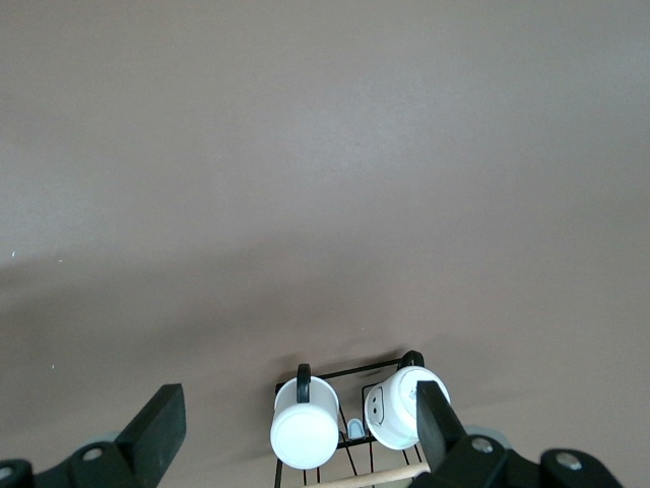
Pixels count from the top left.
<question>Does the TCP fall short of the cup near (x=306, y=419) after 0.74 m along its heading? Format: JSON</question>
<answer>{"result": false}</answer>
